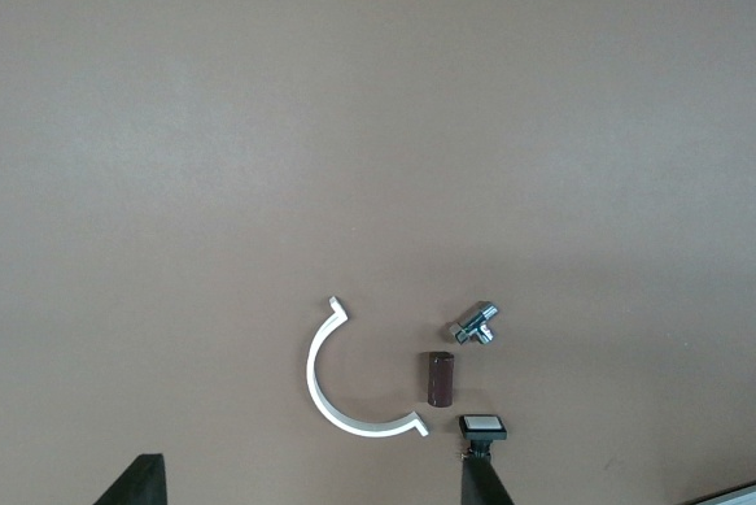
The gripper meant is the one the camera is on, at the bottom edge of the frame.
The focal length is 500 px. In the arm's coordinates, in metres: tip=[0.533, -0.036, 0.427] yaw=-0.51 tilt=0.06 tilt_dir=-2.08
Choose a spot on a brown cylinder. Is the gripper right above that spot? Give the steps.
Brown cylinder: at (440, 361)
Going straight down, the gripper lands at: (336, 293)
Gap right in the image ≈ 0.119 m
Gap up in the image ≈ -0.080 m
Image right, in the arm's axes = (cos(yaw), sin(yaw)) = (cos(-0.51), sin(-0.51)) = (0.873, -0.488)
Image up, in the arm's axes = (-sin(yaw), cos(yaw)) = (0.488, 0.873)
Move = gap right × image right + gap up × image up = 0.119 × (0.873, -0.488) + (-0.080) × (0.488, 0.873) = (0.065, -0.128) m
Goal = tip + move = (0.533, -0.036) + (0.065, -0.128) = (0.598, -0.164) m
Distance to move = √(0.065² + (-0.128)²) = 0.144 m
Lined up (within 0.02 m)? 0.144 ≥ 0.02, so no
